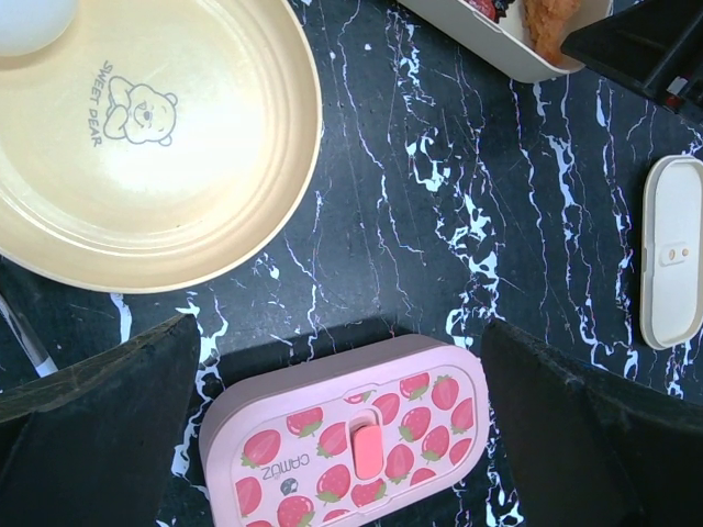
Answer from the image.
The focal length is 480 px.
In a horizontally flipped copy of this photo, which side would the white egg @ (3, 27) be on compared with the lid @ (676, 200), right or left?

Right

If the white egg @ (3, 27) were nudged slightly to the left in the image, would the gap between it and the lid in the photo shrink?

No

A helper must lay a rope straight from the camera to one object. Which requires the shortest rope, the white egg @ (3, 27) or the lid?

The white egg

